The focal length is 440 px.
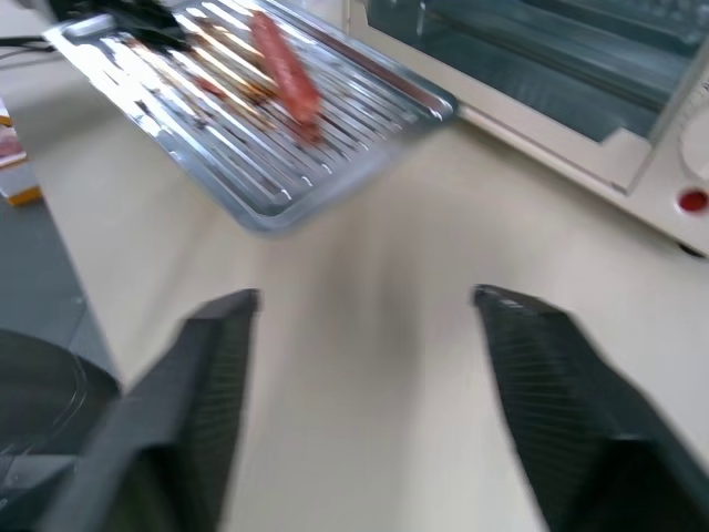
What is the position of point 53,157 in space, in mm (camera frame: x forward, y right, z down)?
(334, -228, -83)

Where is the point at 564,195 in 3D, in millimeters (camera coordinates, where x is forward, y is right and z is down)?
(290, 144, -47)

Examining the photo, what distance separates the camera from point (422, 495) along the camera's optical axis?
166 mm

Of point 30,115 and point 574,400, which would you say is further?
point 30,115

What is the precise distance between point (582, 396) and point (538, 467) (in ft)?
0.06

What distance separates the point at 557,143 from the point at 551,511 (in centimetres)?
25.8

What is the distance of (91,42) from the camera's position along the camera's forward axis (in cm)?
25.6

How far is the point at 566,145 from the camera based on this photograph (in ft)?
0.89

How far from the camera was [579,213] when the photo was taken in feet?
0.91

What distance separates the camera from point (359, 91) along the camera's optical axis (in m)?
0.24

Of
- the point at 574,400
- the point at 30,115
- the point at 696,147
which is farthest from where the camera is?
the point at 30,115

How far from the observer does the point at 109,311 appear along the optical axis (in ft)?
0.77

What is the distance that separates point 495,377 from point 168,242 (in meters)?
0.23

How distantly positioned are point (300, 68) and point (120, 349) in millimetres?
170

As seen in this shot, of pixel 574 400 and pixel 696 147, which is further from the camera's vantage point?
pixel 696 147

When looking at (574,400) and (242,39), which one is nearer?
(574,400)

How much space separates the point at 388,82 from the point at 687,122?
6.02 inches

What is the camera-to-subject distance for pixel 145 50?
0.26 m

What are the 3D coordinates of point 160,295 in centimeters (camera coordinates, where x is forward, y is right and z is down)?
(24.1, -10.4, 1.6)

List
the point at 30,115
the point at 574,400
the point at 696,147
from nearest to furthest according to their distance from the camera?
the point at 574,400
the point at 696,147
the point at 30,115

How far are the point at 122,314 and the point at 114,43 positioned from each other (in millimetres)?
161

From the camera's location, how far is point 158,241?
26.7 centimetres

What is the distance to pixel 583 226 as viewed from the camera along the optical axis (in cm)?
26.9
